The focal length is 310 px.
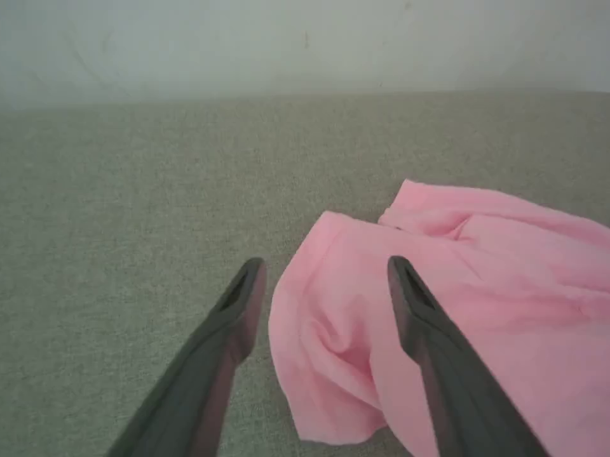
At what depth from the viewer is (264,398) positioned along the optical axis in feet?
0.582

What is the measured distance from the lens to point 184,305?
20.0cm

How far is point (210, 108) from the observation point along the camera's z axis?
1.018ft

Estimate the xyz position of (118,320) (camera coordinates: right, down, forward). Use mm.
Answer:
(-109, 54, 194)

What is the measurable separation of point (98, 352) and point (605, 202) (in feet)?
1.477

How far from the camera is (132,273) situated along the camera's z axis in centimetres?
20.9

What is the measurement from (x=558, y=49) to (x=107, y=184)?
0.638 meters

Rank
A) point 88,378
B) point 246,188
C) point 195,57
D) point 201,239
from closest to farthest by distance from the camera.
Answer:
point 88,378 < point 201,239 < point 246,188 < point 195,57

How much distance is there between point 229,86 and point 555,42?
50.1cm

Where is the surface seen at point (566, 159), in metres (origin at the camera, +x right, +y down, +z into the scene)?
(0.294, -0.078, 0.316)

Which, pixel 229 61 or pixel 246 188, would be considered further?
pixel 229 61

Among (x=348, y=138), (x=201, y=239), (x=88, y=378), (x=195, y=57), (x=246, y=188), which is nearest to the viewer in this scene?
(x=88, y=378)

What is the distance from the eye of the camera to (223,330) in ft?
0.248

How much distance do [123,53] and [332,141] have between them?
28.5cm

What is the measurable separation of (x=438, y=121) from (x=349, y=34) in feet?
0.560

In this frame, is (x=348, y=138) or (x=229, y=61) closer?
(x=348, y=138)

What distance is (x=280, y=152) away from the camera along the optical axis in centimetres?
28.1

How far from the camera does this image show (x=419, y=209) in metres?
0.243

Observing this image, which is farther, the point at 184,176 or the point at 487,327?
the point at 184,176

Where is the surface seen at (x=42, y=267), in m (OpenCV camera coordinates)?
(-0.165, 0.025, 0.209)

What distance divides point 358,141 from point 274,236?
0.135 meters

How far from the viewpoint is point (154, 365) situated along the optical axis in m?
0.182

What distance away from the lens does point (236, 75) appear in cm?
42.5
